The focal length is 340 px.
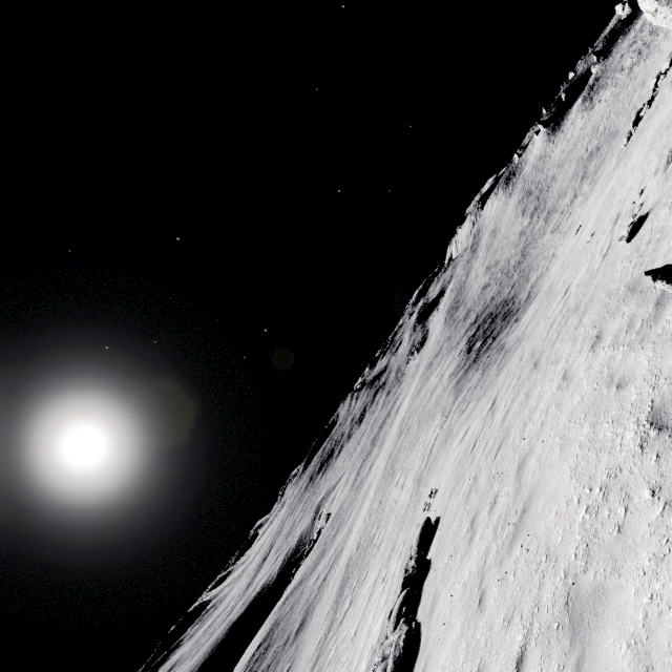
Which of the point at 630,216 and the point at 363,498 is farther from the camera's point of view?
the point at 363,498

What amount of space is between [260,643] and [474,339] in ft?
202

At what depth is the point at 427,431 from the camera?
3050 centimetres

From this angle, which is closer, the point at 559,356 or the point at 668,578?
the point at 668,578

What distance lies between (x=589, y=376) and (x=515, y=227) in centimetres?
7839

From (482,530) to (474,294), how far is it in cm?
7605

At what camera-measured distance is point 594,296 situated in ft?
28.4

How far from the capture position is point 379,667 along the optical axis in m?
8.87

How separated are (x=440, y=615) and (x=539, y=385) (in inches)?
237

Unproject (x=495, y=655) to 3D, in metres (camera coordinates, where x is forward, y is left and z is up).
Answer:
(4.39, -2.08, -4.18)

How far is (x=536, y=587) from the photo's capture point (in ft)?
14.0

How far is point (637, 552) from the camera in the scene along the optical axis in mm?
2969

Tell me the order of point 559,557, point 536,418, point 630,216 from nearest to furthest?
point 559,557, point 536,418, point 630,216

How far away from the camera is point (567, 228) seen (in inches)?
1342

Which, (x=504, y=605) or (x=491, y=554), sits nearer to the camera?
(x=504, y=605)

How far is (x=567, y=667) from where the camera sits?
3.12 m

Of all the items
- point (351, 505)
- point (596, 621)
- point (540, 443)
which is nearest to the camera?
point (596, 621)

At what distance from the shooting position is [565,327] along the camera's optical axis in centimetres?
1027

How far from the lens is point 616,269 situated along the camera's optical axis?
8.00 m

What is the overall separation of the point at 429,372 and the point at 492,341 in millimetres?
30870

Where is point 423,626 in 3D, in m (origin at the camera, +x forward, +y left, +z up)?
(8.15, -2.13, -7.04)

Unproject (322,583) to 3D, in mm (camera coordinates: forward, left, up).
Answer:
(48781, 1906, -35900)

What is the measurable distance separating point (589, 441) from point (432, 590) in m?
6.64
